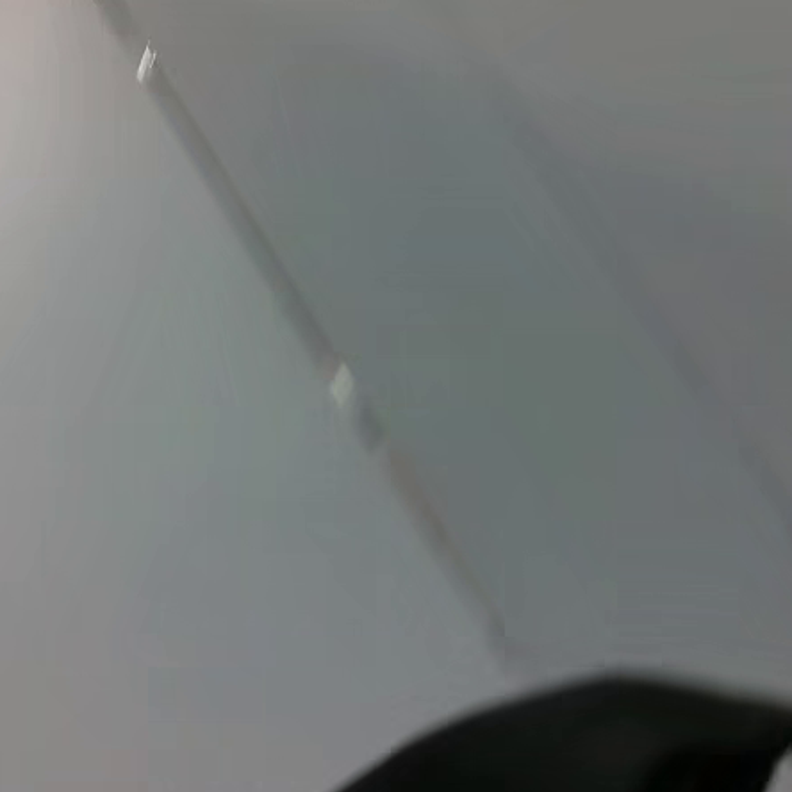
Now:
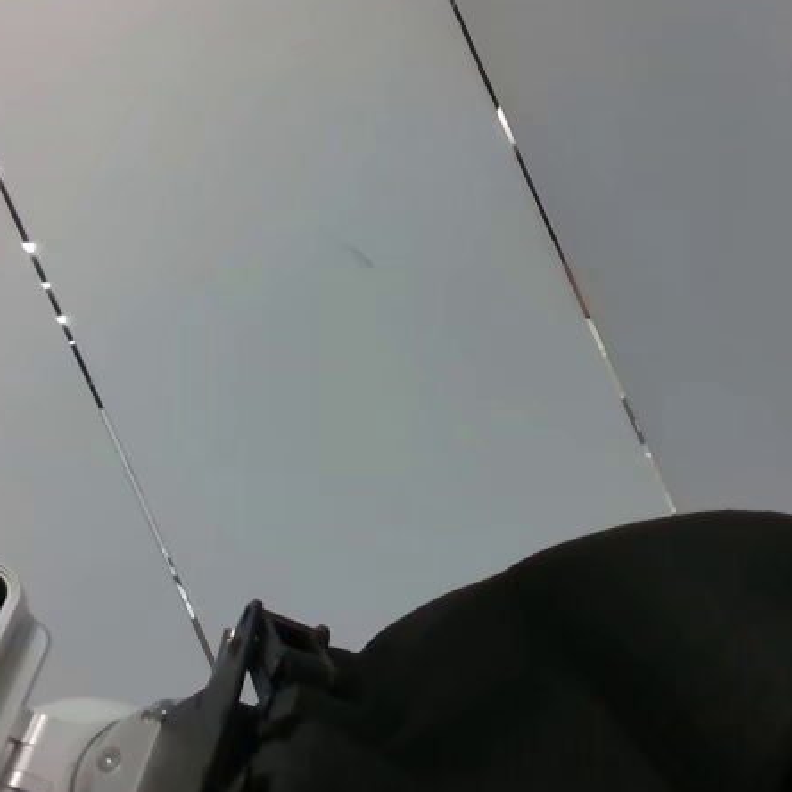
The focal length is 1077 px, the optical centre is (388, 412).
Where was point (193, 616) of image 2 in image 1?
out of view
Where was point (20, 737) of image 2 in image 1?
out of view
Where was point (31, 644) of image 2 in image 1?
out of view
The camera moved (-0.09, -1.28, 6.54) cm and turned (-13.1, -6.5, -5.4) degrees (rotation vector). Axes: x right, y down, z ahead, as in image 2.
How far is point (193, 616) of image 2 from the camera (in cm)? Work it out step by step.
Match in image 1: out of view, so can't triangulate
Depth ≈ 82.8 cm
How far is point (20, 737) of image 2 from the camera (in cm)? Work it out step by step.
Match in image 1: out of view, so can't triangulate
Depth ≈ 39.1 cm
